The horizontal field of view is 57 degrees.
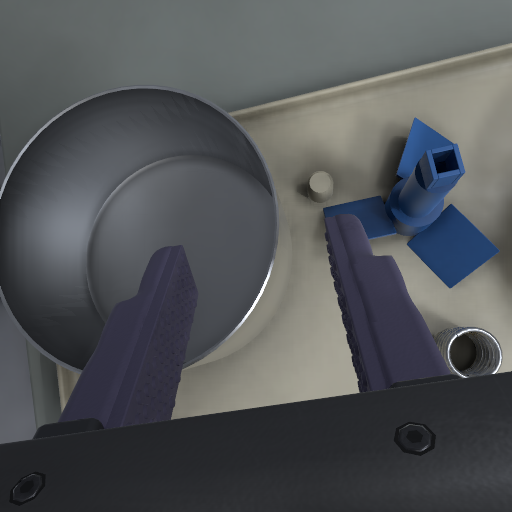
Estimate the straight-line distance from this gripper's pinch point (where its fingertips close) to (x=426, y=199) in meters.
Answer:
0.076

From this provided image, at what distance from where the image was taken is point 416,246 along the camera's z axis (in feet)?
0.756

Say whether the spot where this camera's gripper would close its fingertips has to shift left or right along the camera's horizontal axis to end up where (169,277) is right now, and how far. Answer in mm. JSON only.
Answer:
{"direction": "left", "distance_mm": 25}

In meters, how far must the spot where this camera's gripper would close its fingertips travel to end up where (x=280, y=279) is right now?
0.048

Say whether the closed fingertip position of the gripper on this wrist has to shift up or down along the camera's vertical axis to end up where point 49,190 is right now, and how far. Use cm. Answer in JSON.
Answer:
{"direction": "up", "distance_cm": 3.0}

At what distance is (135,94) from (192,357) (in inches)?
5.02

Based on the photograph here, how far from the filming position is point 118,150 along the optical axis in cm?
22.9

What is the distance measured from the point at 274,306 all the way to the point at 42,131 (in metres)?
0.122

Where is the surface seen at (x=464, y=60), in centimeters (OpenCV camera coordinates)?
(10.4, -9.8, 23.4)

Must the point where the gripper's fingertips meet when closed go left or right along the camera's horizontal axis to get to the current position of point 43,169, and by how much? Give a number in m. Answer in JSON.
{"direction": "left", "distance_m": 0.092}

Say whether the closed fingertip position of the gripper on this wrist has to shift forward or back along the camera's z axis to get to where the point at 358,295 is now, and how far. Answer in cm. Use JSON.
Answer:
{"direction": "back", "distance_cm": 4.7}

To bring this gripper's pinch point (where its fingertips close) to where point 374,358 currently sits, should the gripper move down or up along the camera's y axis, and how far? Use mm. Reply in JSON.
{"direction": "down", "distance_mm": 19}

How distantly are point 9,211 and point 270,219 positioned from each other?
0.393 ft

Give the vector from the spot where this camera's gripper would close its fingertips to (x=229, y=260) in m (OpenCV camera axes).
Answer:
(-0.015, 0.002, 0.090)

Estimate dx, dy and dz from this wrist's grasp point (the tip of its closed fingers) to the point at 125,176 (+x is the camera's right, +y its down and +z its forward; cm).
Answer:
(-7.2, -4.4, 10.2)

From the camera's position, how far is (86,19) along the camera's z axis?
11.18 inches

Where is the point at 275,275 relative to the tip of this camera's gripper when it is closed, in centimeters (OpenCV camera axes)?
(0.7, 0.7, 2.7)

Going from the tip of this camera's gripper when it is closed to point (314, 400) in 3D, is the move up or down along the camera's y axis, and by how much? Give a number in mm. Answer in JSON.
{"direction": "down", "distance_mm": 20}

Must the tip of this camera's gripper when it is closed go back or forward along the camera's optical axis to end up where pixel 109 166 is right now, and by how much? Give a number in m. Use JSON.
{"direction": "forward", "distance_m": 0.084}

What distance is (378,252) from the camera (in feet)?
0.769
